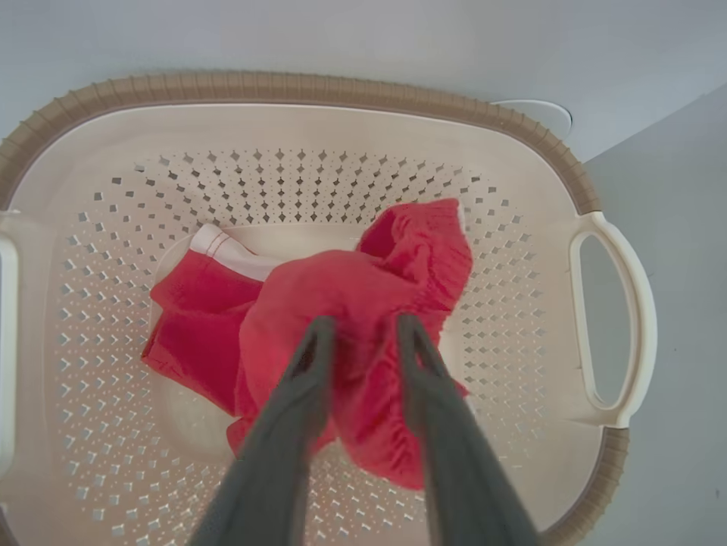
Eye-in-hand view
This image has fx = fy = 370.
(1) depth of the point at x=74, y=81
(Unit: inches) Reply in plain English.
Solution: The range from the camera to the point at x=74, y=81 is 5.5 in.
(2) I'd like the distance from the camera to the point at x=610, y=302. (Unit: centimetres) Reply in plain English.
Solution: In camera coordinates, the point at x=610, y=302 has a depth of 38.6 cm.
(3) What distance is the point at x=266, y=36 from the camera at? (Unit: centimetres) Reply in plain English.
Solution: The estimated depth of the point at x=266, y=36 from the camera is 12.9 cm.
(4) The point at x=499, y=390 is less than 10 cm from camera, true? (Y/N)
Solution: N
